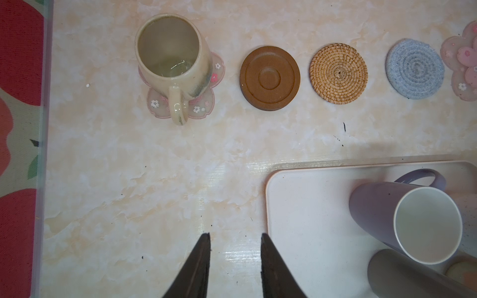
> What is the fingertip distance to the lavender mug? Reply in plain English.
It measures 31.3 cm.
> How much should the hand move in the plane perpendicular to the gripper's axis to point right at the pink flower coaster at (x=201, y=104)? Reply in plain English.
Correction is 5.7 cm to the left and 1.4 cm up.
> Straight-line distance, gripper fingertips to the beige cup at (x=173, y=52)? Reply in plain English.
Roughly 28.2 cm.
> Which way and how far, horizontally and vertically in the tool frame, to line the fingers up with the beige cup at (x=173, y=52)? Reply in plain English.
Aligning the claw with the beige cup at (x=173, y=52) in the gripper frame takes 9.7 cm to the left and 9.3 cm up.
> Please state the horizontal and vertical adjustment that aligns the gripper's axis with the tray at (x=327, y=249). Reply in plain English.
To center the tray at (x=327, y=249) on the tool axis, the gripper moves 15.9 cm to the right and 18.7 cm down.
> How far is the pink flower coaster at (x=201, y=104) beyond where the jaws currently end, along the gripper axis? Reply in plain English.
It's 24.0 cm.
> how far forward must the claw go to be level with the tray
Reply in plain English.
About 11.6 cm.
